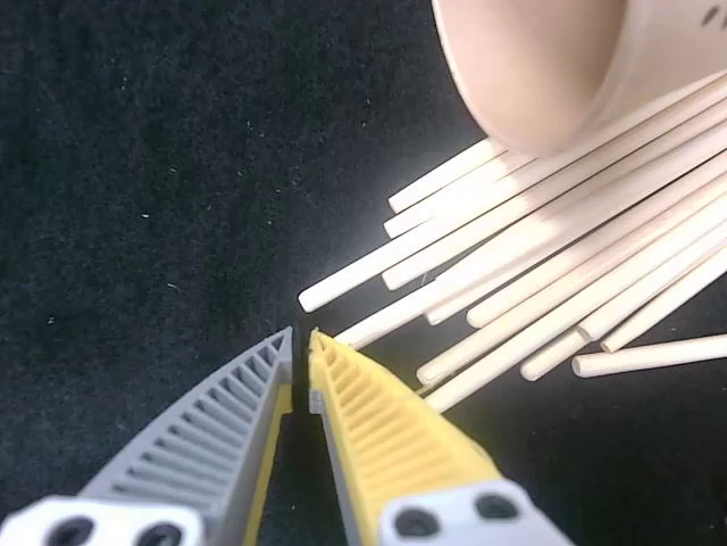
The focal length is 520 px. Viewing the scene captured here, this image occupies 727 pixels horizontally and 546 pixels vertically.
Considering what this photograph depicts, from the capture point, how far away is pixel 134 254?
141 mm

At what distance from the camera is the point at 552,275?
14.0cm

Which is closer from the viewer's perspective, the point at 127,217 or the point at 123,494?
the point at 123,494

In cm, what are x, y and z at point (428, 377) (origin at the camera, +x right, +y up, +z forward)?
(2.1, -2.9, 13.7)

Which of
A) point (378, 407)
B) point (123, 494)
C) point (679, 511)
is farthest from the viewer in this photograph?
point (679, 511)

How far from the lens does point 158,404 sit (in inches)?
5.42

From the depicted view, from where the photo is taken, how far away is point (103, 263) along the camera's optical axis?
14.0cm

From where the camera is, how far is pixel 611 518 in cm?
13.6

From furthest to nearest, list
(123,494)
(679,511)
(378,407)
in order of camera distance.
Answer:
1. (679,511)
2. (378,407)
3. (123,494)

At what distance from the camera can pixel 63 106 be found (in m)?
0.144

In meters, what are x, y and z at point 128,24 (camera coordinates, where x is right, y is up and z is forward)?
(-0.061, 0.066, 0.143)

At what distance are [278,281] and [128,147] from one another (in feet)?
0.183

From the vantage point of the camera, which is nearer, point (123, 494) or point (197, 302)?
point (123, 494)

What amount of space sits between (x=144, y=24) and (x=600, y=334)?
0.149 meters

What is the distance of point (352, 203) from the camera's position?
142 mm

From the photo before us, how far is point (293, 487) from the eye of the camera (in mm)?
136

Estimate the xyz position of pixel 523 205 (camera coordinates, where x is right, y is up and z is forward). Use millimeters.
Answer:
(47, 17, 141)

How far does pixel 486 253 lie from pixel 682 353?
5.8 centimetres

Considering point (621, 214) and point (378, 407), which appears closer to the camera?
point (378, 407)

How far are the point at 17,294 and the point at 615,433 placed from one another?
0.538 feet

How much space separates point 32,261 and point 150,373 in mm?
44

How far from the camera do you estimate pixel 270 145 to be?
144mm
